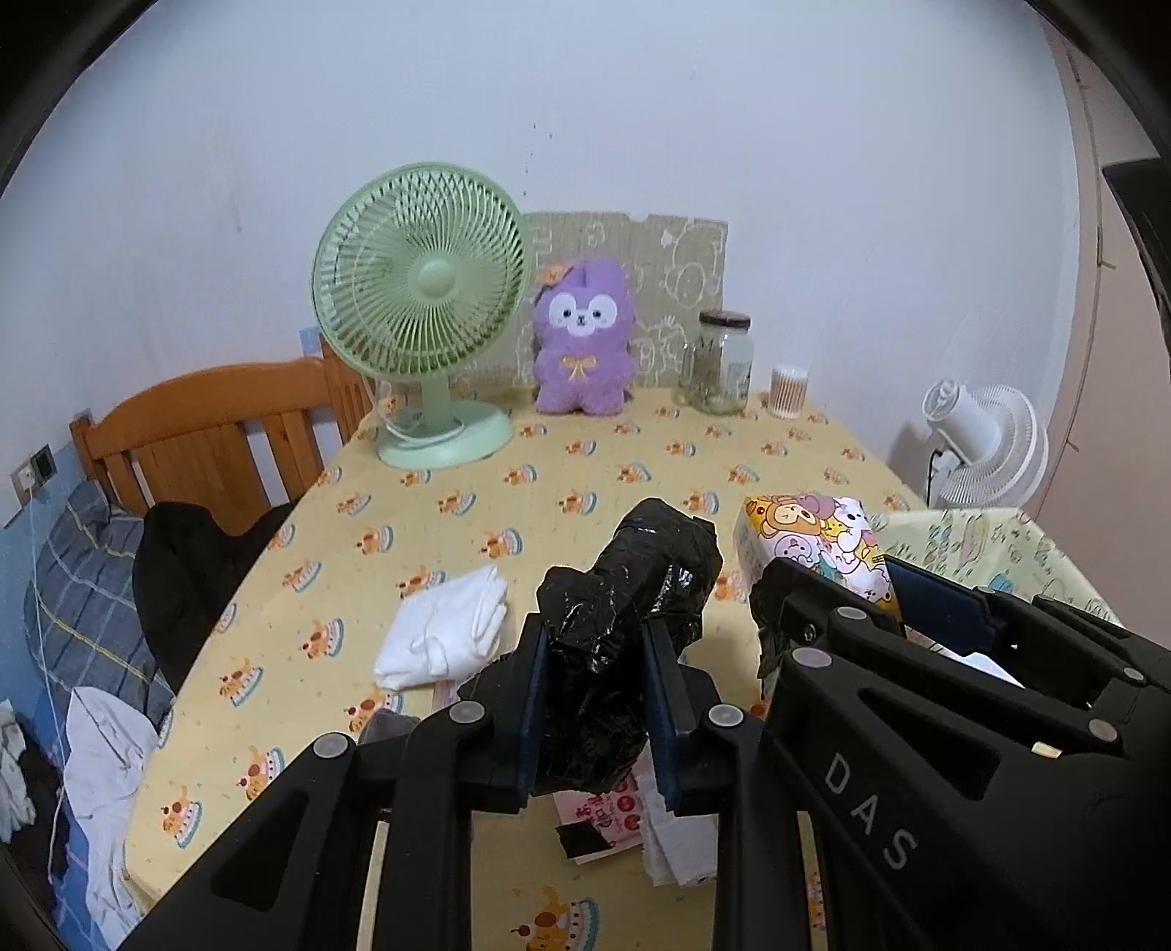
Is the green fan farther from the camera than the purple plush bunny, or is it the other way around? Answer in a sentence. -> Ranking the green fan and the purple plush bunny by depth, the farther comes out as the purple plush bunny.
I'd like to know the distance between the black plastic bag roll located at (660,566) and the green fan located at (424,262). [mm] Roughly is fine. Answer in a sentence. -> The green fan located at (424,262) lies at a distance from the black plastic bag roll located at (660,566) of about 345 millimetres.
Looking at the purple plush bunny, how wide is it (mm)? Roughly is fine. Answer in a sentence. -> The width across the purple plush bunny works out to 123 millimetres.
